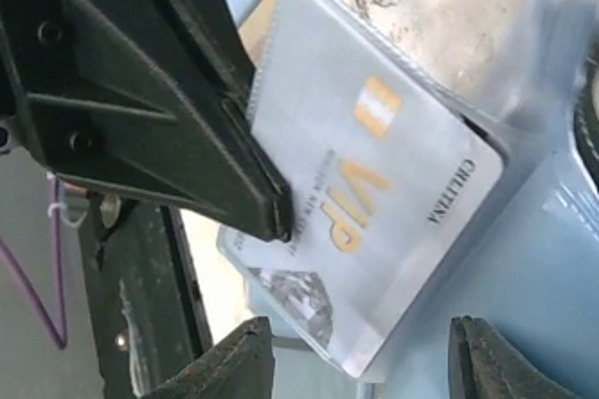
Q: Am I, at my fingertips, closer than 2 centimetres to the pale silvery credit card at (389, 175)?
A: No
